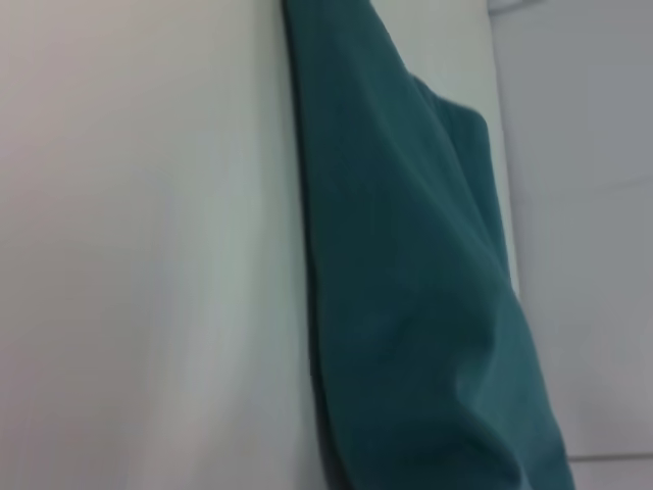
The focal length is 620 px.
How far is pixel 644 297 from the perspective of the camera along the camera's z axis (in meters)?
0.84

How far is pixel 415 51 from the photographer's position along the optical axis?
1.583 ft

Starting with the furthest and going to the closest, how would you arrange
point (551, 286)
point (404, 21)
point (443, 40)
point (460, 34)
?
point (551, 286) → point (460, 34) → point (443, 40) → point (404, 21)

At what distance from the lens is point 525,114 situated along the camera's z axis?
1.04 meters

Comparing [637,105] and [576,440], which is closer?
[576,440]

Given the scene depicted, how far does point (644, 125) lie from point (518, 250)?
10.61 inches

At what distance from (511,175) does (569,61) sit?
0.22 m

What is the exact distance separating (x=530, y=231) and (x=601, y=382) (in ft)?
0.81

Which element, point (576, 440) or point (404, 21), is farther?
point (576, 440)

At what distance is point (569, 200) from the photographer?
94.8 cm

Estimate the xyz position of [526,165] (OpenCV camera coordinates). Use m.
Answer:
(0.332, -0.134, 1.002)

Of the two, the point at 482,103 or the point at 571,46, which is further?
the point at 571,46

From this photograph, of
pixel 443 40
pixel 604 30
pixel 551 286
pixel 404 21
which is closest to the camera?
pixel 404 21

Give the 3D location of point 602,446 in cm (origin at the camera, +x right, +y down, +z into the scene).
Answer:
(35.1, 24.5, 77.9)

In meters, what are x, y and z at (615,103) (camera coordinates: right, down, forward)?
(0.463, -0.229, 0.983)

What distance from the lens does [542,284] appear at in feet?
2.97

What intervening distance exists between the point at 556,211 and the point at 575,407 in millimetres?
296

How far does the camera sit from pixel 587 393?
814 mm

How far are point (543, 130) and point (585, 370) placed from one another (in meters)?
0.40

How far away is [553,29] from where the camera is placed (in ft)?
3.54

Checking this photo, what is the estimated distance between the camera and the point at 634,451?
0.76 metres

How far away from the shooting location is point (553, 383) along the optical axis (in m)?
0.84

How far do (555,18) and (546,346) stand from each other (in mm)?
585
